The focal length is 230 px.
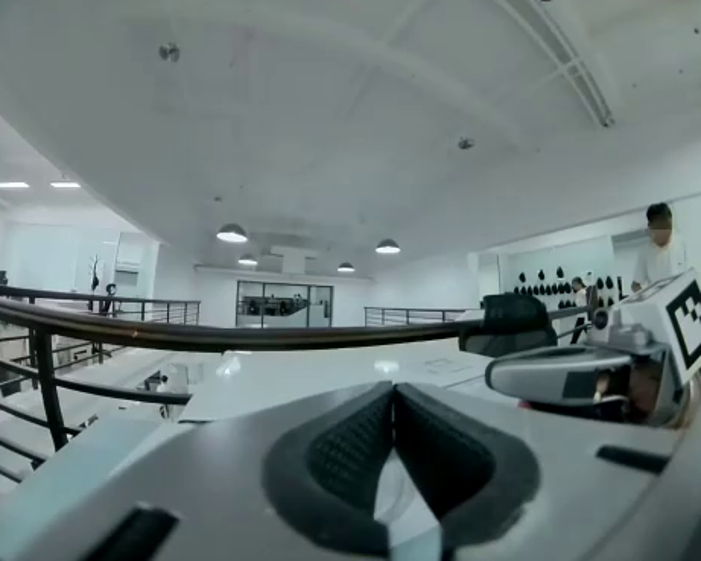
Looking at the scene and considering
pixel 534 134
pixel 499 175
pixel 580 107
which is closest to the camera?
pixel 580 107

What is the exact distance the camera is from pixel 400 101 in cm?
243.6

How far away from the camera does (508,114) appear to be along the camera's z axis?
2218 mm

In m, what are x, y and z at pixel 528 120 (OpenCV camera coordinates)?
(2.439, -2.317, 2.202)

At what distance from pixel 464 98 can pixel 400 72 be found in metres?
0.908

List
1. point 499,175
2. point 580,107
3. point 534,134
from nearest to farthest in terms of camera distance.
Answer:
point 580,107, point 534,134, point 499,175

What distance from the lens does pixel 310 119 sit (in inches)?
114.20

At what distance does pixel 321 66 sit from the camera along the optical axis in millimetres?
2039

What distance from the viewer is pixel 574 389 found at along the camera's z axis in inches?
4.13

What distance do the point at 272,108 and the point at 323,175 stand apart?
1652 mm

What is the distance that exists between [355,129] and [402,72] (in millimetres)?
1177

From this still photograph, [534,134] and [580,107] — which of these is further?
[534,134]

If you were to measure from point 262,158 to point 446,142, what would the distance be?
313.0 centimetres

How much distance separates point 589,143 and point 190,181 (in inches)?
281.30

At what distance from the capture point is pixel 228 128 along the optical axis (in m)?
2.991

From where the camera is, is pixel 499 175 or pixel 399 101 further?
pixel 499 175

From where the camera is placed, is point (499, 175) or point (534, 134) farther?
point (499, 175)

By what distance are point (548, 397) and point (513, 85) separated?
344.0 centimetres

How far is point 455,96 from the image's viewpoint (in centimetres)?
218.1

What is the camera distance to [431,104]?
239.9 centimetres

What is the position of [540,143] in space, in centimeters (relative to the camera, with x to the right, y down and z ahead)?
(302.9, -228.4, 257.0)

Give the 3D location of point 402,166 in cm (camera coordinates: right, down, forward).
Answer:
(87.6, -206.7, 376.7)

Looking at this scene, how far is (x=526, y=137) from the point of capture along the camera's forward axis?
250.3 cm
